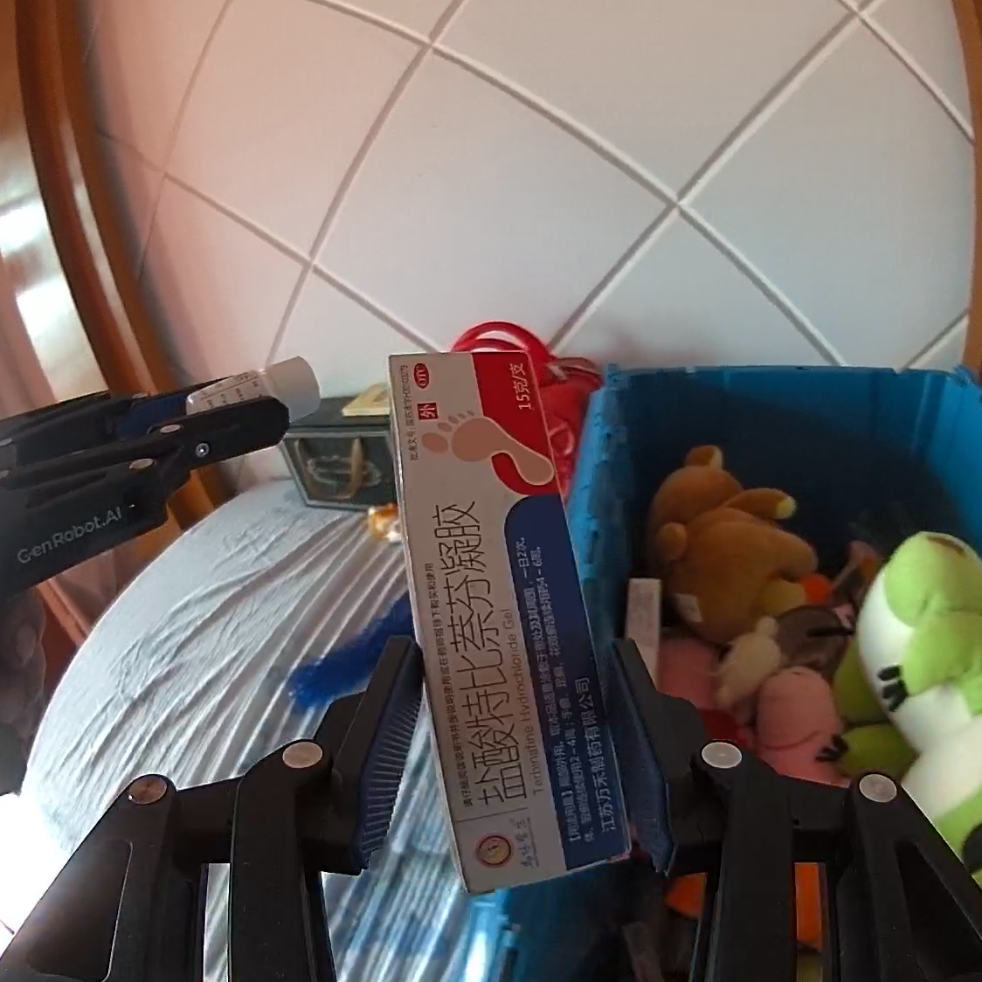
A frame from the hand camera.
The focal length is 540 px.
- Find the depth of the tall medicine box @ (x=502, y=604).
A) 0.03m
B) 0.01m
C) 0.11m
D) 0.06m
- C
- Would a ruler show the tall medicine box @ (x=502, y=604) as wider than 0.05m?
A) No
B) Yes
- A
